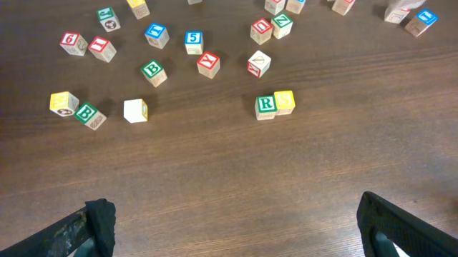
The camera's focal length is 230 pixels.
Does a rightward nudge carry the green-faced cube located at (153, 71) away from the centre or toward the centre of the image?

toward the centre

Which side of the green-faced cube located at (153, 71), left or right as the camera sees it, would you poke so that it slides closer to the yellow-faced cube located at (64, 103)?

right

Would turning the camera left swing it toward or away from the yellow-faced cube located at (64, 103)?

toward

